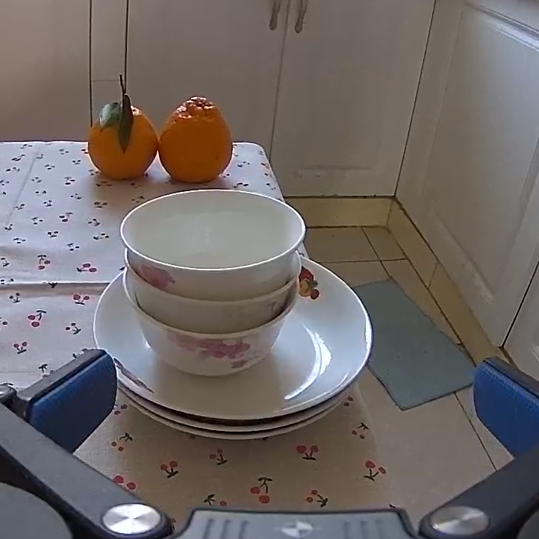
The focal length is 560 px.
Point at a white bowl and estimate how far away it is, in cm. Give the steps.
Location: (213, 245)
Edge pixels: (122, 238), (295, 249)
Size in pixels = √((295 − 122)² + (249 − 238)²) = 173 px
Physical size ≈ 10.5 cm
Depth = focal length × physical size / size in pixels = 560 × 10.5 / 173 = 34.0 cm
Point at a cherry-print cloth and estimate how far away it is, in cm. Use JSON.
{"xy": [2, 261], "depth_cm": 44.6}
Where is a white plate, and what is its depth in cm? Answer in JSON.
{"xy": [317, 356], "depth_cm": 37.2}
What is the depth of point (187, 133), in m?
0.577
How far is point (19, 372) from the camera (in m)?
0.346
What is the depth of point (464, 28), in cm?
120.3
